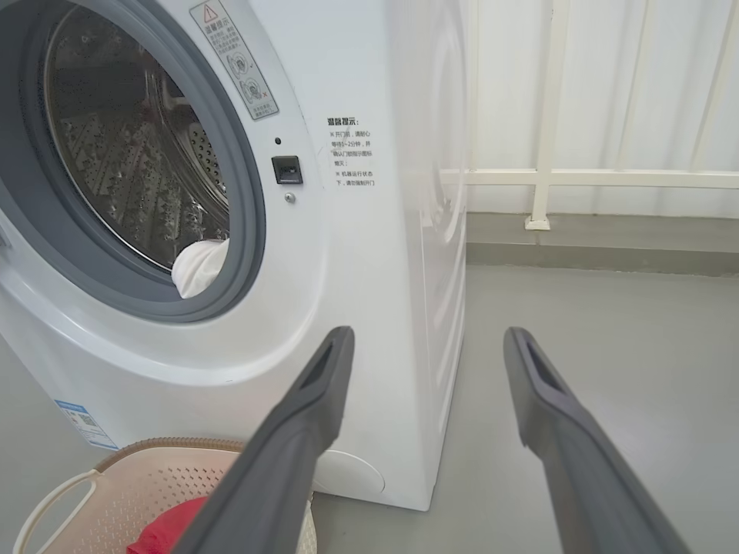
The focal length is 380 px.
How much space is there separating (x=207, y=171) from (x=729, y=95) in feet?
4.233

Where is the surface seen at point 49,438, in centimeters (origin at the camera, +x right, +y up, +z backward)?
(-60.8, -30.9, -74.4)

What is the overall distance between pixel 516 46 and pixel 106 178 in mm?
1026

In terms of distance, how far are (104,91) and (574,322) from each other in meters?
0.979

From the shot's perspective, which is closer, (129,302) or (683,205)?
(129,302)

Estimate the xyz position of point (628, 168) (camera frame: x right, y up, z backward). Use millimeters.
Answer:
(765, 327, -1058)

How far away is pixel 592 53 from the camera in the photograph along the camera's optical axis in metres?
0.985

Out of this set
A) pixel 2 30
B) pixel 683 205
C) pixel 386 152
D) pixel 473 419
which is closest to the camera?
pixel 386 152

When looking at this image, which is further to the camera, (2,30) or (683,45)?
(683,45)

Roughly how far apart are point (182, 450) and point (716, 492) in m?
0.735

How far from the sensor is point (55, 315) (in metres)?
0.509

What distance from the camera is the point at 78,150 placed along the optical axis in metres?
0.577

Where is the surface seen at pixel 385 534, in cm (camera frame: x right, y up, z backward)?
(1.9, -34.8, -48.2)

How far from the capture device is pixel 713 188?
949 mm

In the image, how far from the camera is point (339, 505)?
0.526 metres

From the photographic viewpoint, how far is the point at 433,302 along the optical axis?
1.359 ft

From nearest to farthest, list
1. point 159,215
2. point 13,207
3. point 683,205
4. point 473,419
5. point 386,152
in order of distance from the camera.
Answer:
point 386,152 → point 13,207 → point 473,419 → point 159,215 → point 683,205

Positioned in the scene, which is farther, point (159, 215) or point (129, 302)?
point (159, 215)

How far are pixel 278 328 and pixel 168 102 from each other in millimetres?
554

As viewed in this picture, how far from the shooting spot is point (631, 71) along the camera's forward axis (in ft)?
3.160

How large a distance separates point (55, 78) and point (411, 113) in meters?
0.437

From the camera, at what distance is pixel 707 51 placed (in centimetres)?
87.8

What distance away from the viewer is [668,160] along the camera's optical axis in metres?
1.007
